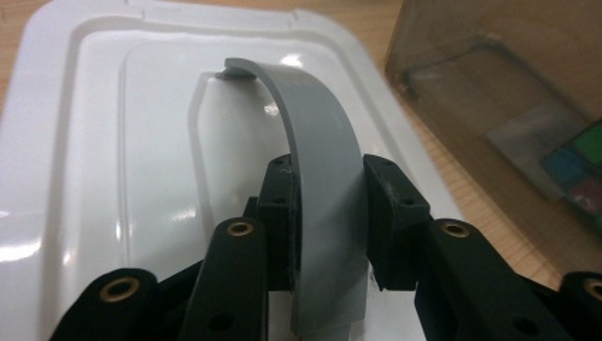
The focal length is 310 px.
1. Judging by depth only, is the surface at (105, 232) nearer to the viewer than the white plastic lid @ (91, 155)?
yes
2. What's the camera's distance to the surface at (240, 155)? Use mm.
about 146 mm
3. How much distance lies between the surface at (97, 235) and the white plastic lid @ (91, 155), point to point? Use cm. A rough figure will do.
about 4 cm
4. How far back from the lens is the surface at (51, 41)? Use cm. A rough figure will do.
about 17 cm
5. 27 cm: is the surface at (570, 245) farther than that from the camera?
no
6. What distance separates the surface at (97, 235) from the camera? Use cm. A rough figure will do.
about 10 cm
